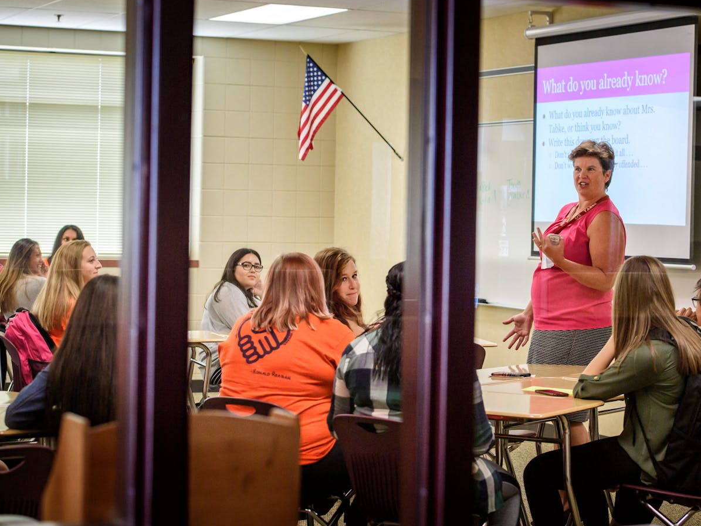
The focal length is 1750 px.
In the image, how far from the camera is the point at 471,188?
3351mm

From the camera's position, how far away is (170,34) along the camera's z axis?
9.80 ft

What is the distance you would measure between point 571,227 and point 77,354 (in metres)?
2.94

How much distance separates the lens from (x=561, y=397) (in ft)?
21.1

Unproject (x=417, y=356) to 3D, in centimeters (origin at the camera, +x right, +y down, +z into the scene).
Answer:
(13, 18, 338)

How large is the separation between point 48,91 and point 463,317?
6.92 ft

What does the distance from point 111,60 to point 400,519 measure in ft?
3.79

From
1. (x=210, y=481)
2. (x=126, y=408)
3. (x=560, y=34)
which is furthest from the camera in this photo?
(x=560, y=34)

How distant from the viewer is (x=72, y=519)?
9.13ft

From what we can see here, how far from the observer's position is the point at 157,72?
2971mm

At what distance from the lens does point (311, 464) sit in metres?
5.97

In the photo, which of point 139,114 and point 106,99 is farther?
point 106,99

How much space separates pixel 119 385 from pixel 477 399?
2.19m

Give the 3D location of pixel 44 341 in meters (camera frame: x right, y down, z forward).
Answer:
(-0.94, 0.24, 5.40)

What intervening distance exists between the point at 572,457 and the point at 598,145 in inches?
53.5

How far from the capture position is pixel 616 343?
6.44 meters

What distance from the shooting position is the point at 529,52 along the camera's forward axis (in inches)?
235

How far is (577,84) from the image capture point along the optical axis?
6.95 meters

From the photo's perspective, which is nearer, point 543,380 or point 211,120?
point 211,120

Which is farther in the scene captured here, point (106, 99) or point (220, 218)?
point (220, 218)

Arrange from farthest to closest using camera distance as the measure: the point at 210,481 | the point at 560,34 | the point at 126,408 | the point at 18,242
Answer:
the point at 560,34
the point at 18,242
the point at 210,481
the point at 126,408

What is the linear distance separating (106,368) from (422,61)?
0.84 m

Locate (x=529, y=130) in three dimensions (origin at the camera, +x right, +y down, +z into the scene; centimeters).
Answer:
(69, -51, 677)
